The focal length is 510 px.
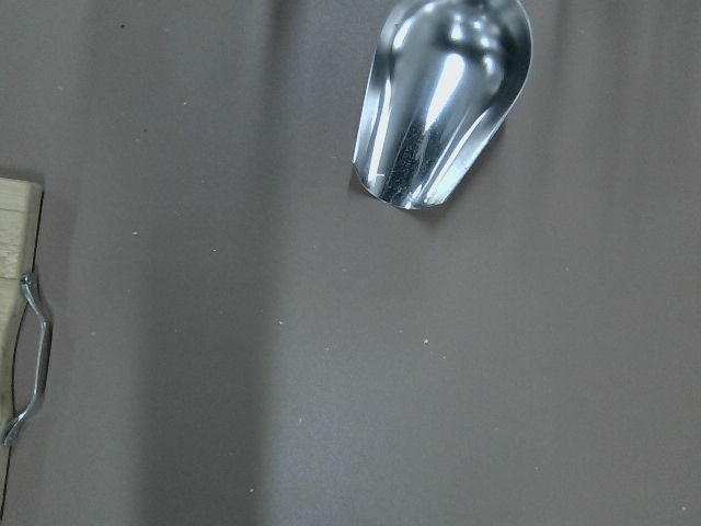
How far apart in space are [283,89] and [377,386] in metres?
0.22

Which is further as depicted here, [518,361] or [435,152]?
[518,361]

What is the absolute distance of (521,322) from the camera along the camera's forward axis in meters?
0.36

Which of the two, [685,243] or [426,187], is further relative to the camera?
[685,243]

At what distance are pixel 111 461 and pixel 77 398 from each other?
50 millimetres

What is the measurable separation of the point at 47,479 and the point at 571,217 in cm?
41.3

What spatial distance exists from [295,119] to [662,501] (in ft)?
1.25

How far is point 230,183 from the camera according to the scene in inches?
13.93

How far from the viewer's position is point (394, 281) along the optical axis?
35.9 cm

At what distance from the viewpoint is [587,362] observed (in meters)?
0.36

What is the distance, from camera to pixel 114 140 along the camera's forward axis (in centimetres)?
35.1

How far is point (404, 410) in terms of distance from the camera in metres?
0.36

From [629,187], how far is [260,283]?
0.892ft

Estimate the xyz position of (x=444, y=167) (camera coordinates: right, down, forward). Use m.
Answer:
(0.062, -0.063, 0.339)

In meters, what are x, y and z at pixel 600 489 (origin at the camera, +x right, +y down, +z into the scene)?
(0.180, 0.165, 0.366)

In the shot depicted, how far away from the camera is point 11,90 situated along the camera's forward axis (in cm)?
34.8

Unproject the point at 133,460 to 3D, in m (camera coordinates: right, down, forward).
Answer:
(-0.153, 0.140, 0.354)

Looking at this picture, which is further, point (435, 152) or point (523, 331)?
point (523, 331)

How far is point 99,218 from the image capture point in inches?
13.82

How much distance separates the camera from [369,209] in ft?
1.17

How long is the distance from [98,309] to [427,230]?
23.7 centimetres
